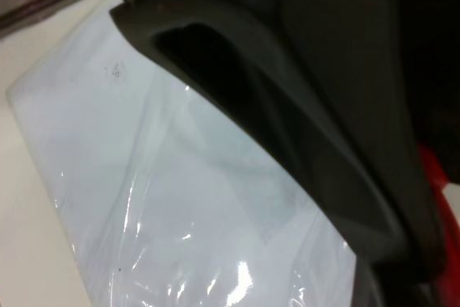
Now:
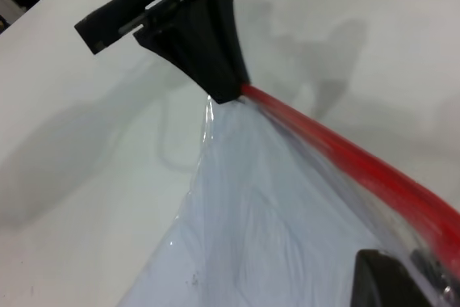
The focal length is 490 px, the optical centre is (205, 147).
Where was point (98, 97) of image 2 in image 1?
out of view
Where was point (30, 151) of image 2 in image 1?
out of view
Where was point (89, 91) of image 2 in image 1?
out of view
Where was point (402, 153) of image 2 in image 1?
out of view
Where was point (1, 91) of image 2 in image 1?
out of view
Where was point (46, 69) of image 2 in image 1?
out of view
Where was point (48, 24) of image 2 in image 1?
out of view
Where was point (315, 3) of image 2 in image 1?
out of view
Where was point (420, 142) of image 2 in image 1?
out of view
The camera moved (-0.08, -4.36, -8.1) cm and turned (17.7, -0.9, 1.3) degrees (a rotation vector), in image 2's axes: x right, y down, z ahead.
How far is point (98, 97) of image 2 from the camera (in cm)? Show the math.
Same point in image 1: out of view, so can't triangulate
Depth by eye ≈ 48.1 cm
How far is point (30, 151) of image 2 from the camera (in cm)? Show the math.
Same point in image 1: out of view, so can't triangulate
Depth by eye ≈ 48.9 cm
